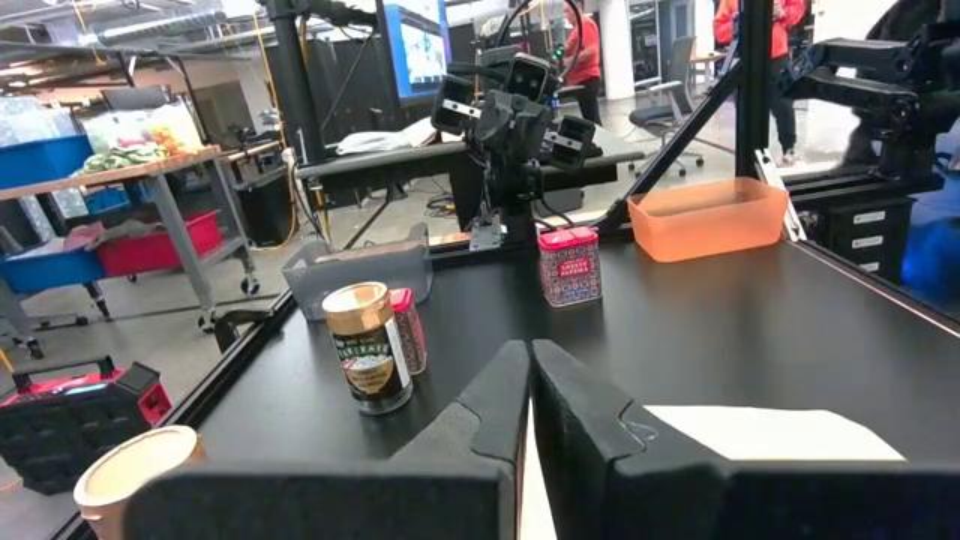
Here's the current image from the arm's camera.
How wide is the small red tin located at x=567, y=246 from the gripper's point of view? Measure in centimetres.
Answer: 6.9
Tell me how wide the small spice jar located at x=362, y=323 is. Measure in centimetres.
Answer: 5.6
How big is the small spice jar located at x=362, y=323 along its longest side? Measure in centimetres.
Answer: 12.3
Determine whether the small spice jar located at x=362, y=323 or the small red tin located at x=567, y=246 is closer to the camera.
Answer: small spice jar
